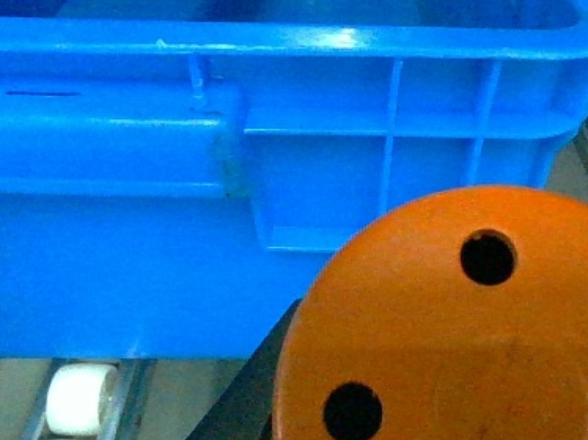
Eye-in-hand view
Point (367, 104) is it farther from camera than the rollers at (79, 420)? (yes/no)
no
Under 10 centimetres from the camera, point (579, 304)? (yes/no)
yes
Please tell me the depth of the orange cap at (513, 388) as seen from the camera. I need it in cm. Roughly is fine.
6 centimetres
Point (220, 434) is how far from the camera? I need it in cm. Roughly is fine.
7 centimetres
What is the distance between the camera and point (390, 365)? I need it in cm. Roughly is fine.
6 centimetres
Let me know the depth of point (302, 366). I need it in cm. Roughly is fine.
7 centimetres
